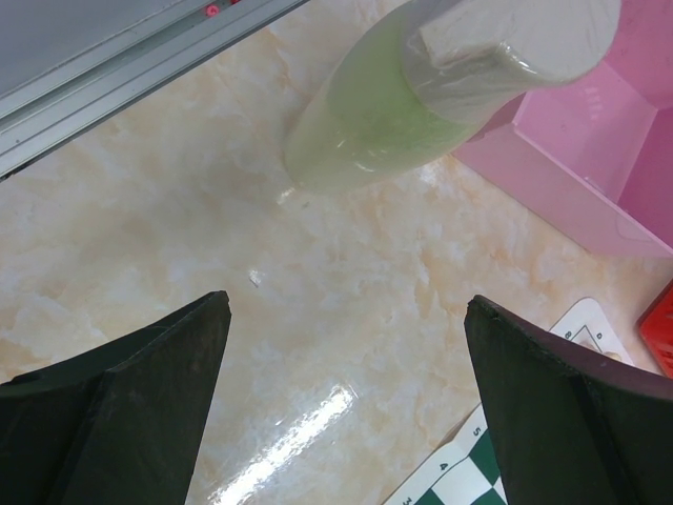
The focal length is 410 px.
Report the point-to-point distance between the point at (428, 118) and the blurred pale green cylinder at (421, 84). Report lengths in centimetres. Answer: 1.7 centimeters
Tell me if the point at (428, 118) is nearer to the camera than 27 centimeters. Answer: yes
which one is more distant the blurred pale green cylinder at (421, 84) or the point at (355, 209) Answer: the point at (355, 209)
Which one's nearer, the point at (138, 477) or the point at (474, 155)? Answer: the point at (138, 477)
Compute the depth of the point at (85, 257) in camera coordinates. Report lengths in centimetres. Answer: 23.5 centimeters
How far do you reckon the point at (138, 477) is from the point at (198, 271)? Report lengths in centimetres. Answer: 17.6 centimeters
